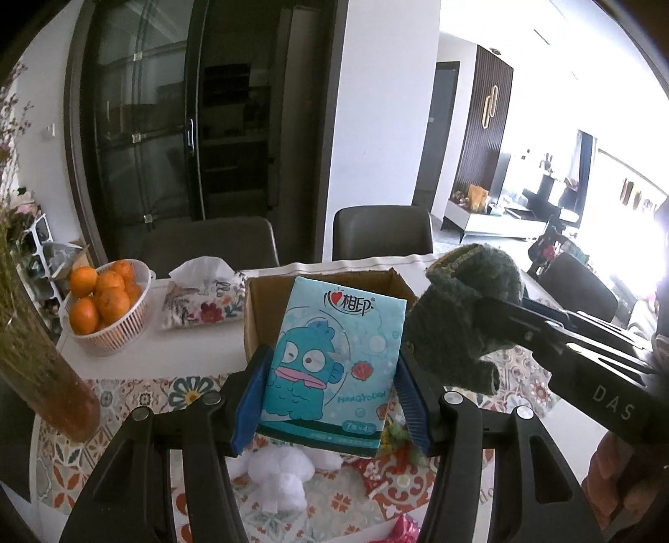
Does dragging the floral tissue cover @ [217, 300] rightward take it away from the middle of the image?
no
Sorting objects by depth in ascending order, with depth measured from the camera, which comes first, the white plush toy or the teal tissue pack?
the teal tissue pack
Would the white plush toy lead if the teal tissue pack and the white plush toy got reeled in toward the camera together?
no
